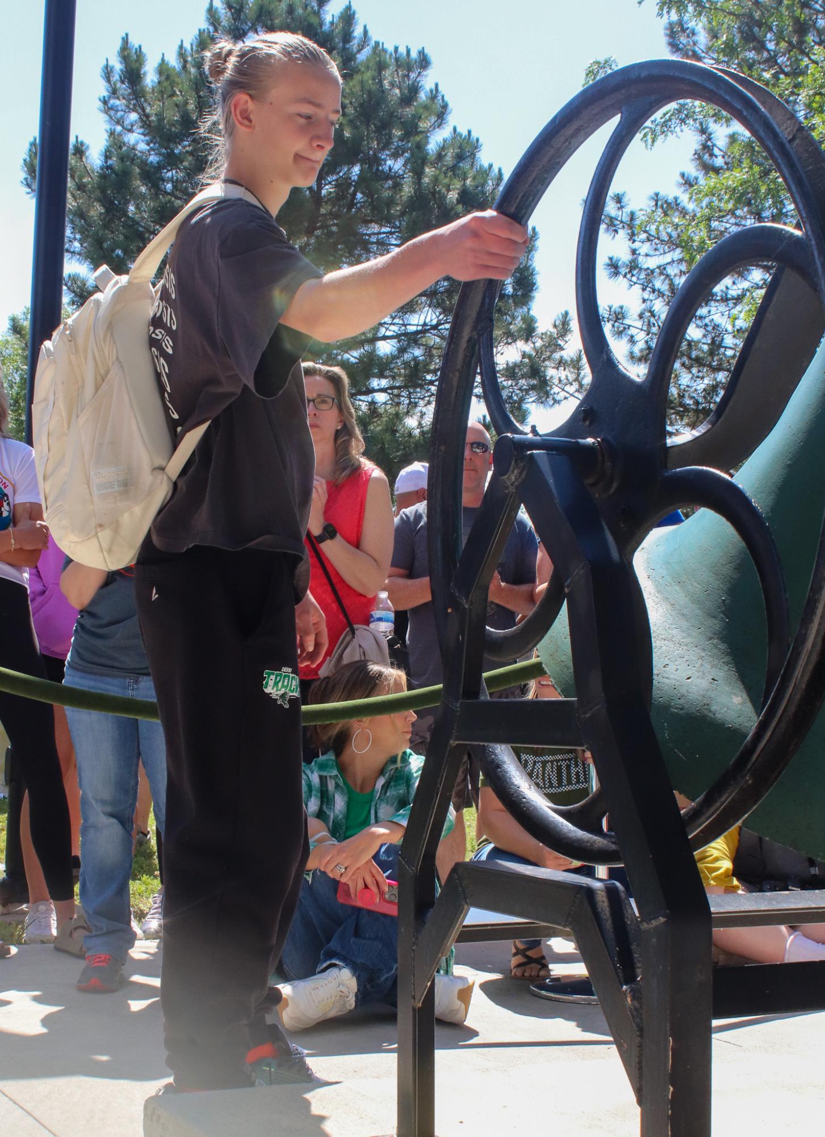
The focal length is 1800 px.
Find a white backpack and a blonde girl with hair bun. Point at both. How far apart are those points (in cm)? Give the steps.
White backpack: pixel (111, 414), depth ≈ 302.6 cm
Blonde girl with hair bun: pixel (255, 541), depth ≈ 294.3 cm
Gap in the image plane ≈ 32.9 cm
Depth gap = 302.6 - 294.3 = 8.3 cm
Distance = sqrt(gap in the image plane^2 + depth gap^2) = sqrt(32.9^2 + 8.3^2) = 33.9 cm
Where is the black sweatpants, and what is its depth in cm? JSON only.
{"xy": [226, 794], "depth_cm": 293.5}
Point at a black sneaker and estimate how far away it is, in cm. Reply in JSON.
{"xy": [280, 1061], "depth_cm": 305.9}
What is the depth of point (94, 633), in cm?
456.8
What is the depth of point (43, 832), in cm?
467.5
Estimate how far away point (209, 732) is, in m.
2.916
